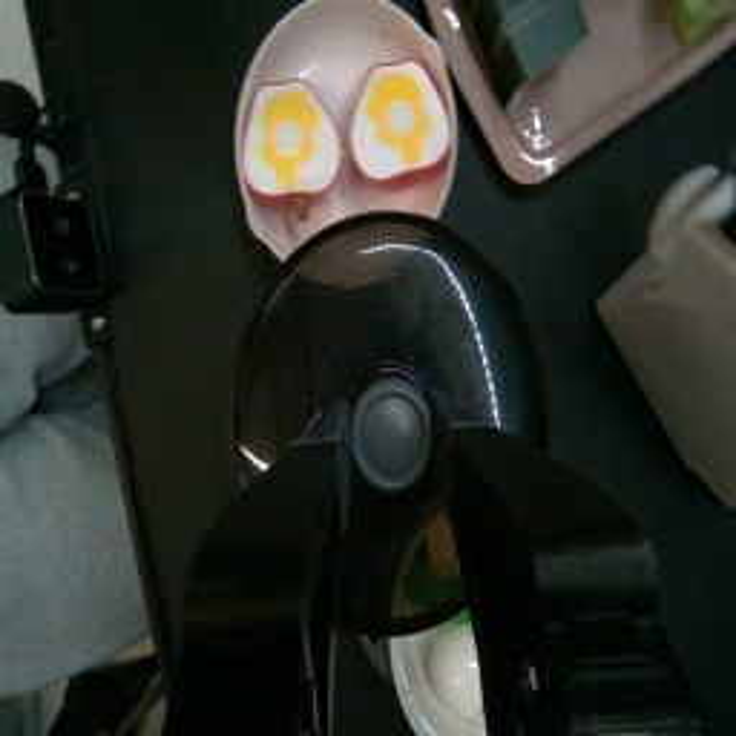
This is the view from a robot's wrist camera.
[request] The point at (320, 130) is how far from the camera (millimetres)?
[reply] 248 mm
[request] Which one is closer to the lens, the point at (67, 541) or the point at (99, 217), in this image?
[reply] the point at (99, 217)
[request] Roughly how far is the point at (504, 142) from the point at (541, 139) in the actual scene (millimetres)?
[reply] 23 mm
[request] Find the depth of the point at (541, 139). Report lengths in millimetres.
[reply] 264 mm
